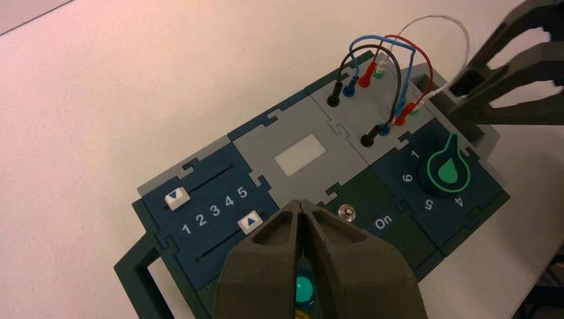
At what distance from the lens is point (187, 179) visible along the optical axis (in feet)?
0.904

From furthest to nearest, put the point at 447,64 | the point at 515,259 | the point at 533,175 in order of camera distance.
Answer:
1. the point at 447,64
2. the point at 533,175
3. the point at 515,259

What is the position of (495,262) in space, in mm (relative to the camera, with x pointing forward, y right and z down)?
(350, 264, 126)

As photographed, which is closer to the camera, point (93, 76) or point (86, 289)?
point (86, 289)

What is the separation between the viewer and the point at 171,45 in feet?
1.411

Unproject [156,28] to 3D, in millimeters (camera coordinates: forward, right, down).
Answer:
(439, -191, -204)

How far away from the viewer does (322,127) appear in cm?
30.4

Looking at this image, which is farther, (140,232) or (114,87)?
(114,87)

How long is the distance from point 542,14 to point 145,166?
40.4 centimetres

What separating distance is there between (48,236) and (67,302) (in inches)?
3.10

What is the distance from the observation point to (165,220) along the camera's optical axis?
261 millimetres

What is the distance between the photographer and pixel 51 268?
31.8cm

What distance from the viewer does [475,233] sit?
361mm

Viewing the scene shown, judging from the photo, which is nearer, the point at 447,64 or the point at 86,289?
the point at 86,289

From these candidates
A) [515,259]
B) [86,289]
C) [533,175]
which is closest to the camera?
[86,289]

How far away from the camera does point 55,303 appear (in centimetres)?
30.7

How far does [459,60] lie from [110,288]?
1.897 ft

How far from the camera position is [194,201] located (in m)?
0.269

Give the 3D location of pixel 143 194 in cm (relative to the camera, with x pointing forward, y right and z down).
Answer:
(26.9, -12.9, 3.2)

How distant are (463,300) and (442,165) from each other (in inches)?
6.98

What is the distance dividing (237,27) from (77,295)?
41.1cm

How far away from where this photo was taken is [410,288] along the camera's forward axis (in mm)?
70

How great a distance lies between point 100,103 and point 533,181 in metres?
0.600
